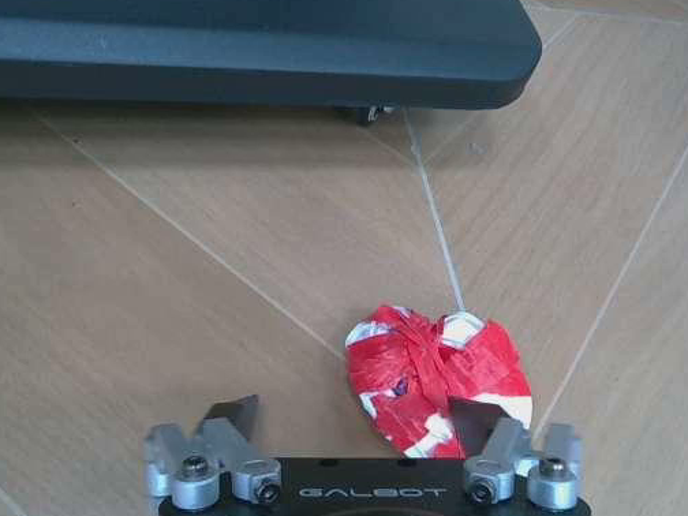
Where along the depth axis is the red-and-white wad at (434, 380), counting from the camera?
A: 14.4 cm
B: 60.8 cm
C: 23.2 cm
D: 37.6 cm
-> C
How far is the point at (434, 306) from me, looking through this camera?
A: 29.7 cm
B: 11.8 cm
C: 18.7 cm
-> A
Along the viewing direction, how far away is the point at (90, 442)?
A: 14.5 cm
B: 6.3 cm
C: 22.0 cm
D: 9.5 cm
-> C
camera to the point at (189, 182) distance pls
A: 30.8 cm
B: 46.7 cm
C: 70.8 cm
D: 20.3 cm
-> A
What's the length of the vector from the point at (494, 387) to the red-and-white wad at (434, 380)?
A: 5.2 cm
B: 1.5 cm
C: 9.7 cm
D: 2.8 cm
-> D
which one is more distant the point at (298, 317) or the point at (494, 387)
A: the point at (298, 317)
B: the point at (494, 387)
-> A
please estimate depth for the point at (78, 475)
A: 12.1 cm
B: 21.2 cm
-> B
